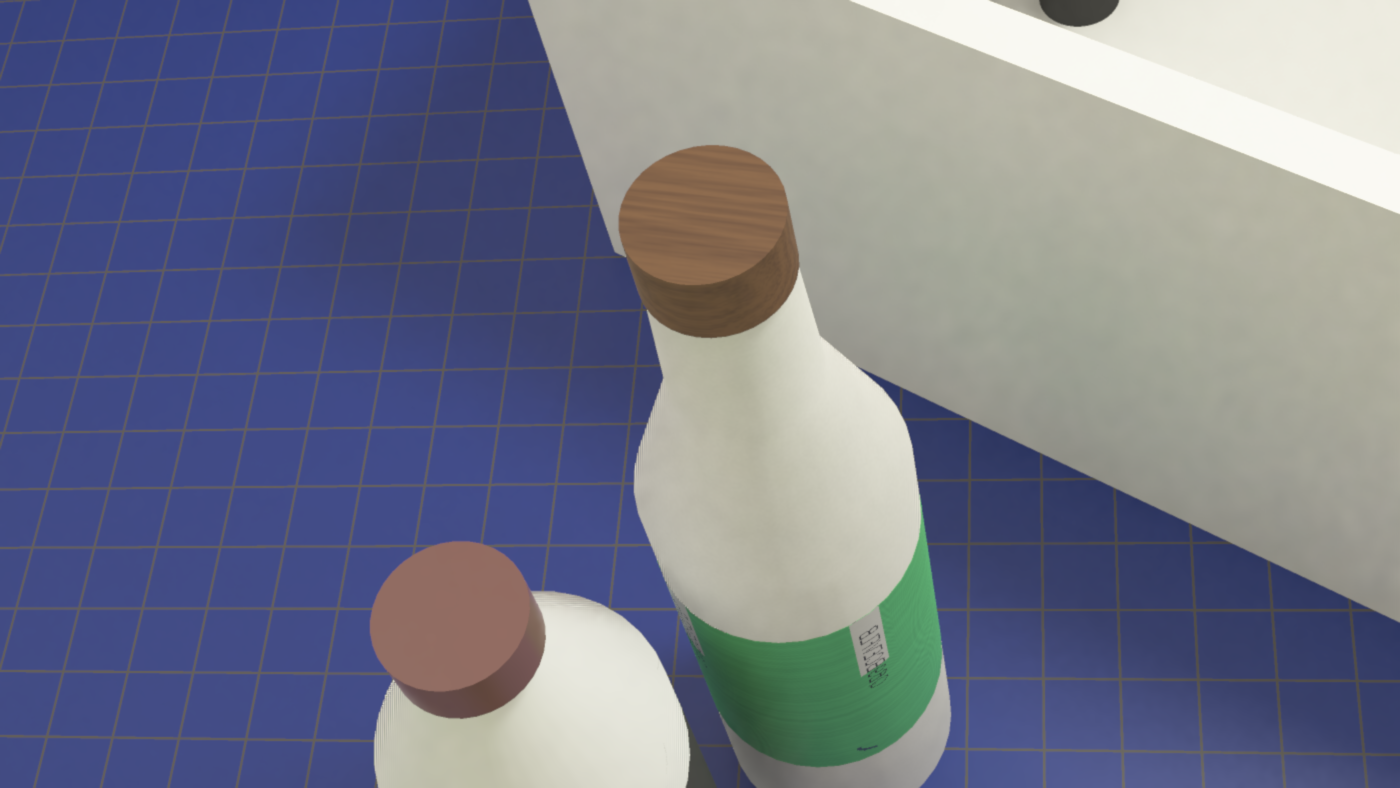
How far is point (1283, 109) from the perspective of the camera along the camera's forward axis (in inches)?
24.68

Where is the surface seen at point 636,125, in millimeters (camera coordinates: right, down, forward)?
(-18, -74, 566)

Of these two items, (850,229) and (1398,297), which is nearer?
(1398,297)

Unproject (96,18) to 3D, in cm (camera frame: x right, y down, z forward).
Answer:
(-21.6, -13.5, 73.4)

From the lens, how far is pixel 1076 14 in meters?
0.651

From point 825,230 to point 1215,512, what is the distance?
129 mm

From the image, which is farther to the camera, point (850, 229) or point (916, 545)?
point (850, 229)

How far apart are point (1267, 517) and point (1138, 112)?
0.152 metres

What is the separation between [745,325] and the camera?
362mm

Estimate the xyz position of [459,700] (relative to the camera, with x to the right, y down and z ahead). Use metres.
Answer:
(-0.043, 0.055, 0.370)

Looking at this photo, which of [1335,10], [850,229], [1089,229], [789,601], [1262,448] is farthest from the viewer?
[1335,10]

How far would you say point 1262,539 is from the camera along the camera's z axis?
0.548m

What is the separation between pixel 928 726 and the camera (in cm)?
51.6

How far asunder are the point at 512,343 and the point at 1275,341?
0.823ft

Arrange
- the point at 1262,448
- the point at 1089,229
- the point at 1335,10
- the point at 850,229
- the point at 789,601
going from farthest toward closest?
the point at 1335,10, the point at 850,229, the point at 1262,448, the point at 1089,229, the point at 789,601

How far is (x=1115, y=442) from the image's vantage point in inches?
21.74

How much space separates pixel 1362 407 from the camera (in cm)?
46.9

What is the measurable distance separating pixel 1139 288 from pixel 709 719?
0.169m

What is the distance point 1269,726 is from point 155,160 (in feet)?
1.331

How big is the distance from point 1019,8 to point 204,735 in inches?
13.39

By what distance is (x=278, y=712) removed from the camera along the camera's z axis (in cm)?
58.0

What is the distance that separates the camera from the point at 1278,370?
477mm

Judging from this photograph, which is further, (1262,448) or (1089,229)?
(1262,448)
